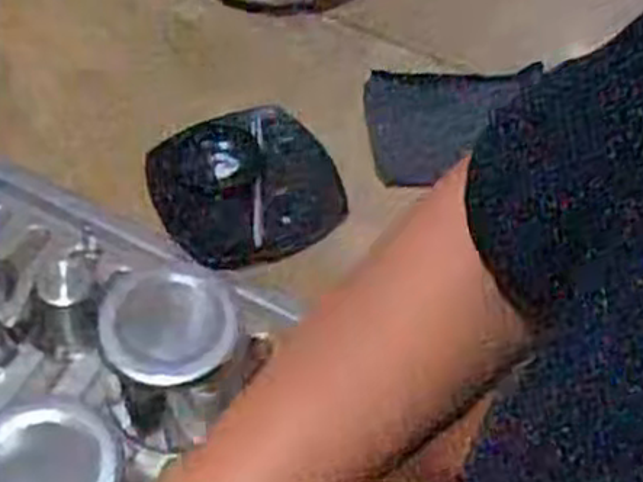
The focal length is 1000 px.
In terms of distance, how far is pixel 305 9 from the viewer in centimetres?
97.5

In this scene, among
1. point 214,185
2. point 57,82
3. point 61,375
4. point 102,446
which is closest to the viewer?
point 102,446

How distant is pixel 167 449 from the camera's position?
70.6cm

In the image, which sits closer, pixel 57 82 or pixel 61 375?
pixel 61 375

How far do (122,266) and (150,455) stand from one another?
160 millimetres

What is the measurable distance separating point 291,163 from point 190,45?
199mm

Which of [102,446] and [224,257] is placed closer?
[102,446]

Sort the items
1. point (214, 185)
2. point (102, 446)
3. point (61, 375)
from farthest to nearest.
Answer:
1. point (214, 185)
2. point (61, 375)
3. point (102, 446)

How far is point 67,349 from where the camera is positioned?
0.75 m

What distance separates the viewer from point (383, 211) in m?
0.82

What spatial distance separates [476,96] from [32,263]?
1.334 feet

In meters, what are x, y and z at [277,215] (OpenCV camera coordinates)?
(-0.035, -0.021, 0.816)

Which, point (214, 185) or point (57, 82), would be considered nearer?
point (214, 185)

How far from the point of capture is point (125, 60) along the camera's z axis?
3.120 ft

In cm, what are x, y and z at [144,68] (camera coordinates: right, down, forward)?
(-17.0, -16.5, 95.5)

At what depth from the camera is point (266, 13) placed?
96.3 centimetres

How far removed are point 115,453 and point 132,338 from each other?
0.08 meters

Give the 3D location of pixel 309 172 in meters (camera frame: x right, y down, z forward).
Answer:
(-0.010, -0.058, 0.837)

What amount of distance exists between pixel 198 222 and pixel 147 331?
0.17 meters

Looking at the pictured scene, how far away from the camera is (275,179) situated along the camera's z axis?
0.83m

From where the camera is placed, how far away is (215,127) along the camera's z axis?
845 mm

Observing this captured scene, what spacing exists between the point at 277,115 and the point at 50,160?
9.34 inches

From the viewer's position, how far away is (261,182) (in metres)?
0.83
